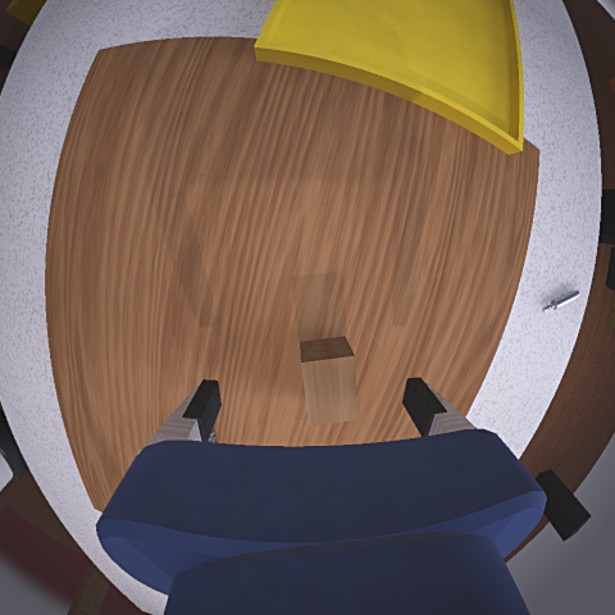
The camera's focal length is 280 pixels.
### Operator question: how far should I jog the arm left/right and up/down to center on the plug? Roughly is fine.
Right by 0.19 m; up by 0.04 m.

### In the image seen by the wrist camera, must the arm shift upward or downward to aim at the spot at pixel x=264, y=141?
Up.

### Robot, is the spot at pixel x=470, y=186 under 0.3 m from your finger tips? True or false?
True.

